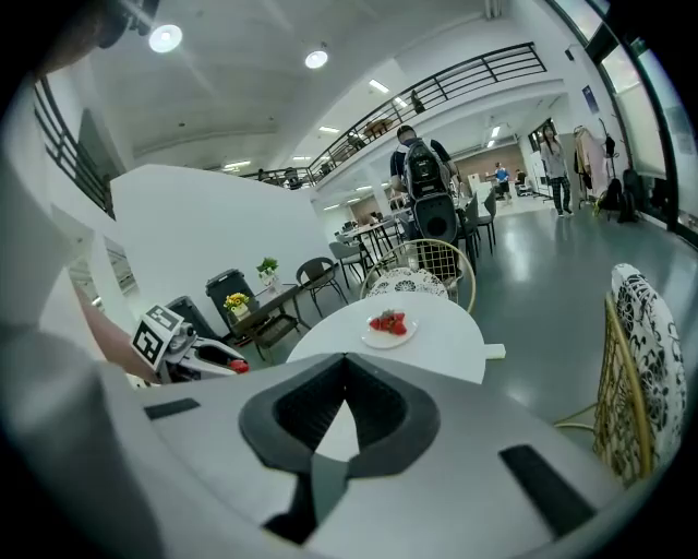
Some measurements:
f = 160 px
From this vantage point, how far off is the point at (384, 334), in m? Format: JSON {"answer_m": 0.39}
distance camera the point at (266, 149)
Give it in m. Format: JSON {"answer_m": 5.95}
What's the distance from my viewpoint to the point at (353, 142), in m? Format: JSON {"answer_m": 4.41}
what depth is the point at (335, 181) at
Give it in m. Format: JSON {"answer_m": 5.16}
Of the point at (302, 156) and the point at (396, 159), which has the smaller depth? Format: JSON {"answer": "point at (396, 159)"}
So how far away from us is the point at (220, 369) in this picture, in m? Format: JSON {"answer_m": 0.20}
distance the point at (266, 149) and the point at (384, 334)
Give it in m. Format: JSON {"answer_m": 8.98}
